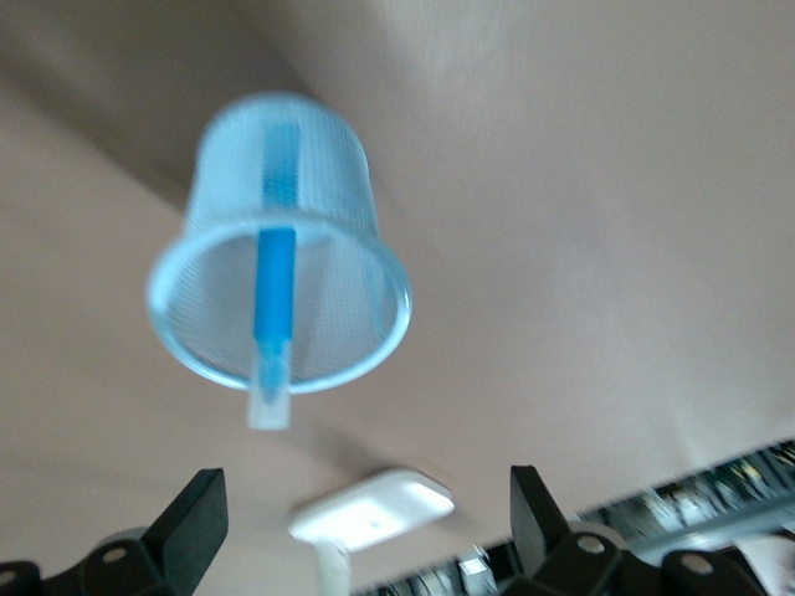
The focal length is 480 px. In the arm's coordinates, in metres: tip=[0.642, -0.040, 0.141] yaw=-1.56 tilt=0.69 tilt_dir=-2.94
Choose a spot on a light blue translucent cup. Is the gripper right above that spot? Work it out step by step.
Light blue translucent cup: at (278, 296)
Going straight down, the gripper lands at: (353, 356)
Error right in the image ≈ -0.026 m
Error up in the image ≈ 0.028 m
Image right, in the arm's axes = (cos(yaw), sin(yaw)) = (cos(-1.56), sin(-1.56)) = (0.011, -1.000)
Image up, in the arm's axes = (-sin(yaw), cos(yaw)) = (1.000, 0.011)
Move = error right × image right + error up × image up = -0.026 × (0.011, -1.000) + 0.028 × (1.000, 0.011) = (0.028, 0.026) m
New position = tip + move = (0.642, -0.040) + (0.028, 0.026) = (0.670, -0.014) m
Length of the move = √(0.028² + 0.026²) = 0.038 m
Lined up (within 0.02 m)? 0.038 ≥ 0.02, so no
